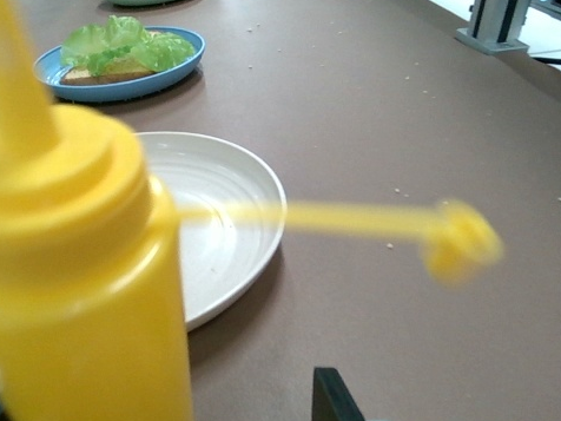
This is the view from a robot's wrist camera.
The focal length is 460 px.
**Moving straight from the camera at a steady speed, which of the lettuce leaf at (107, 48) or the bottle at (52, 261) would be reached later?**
the lettuce leaf

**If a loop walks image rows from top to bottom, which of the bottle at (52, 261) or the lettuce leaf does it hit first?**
the lettuce leaf

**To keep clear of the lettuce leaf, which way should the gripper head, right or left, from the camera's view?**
right

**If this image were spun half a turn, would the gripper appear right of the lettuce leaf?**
no

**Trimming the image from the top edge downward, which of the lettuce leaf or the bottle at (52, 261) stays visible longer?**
the bottle

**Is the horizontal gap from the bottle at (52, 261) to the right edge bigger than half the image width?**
yes

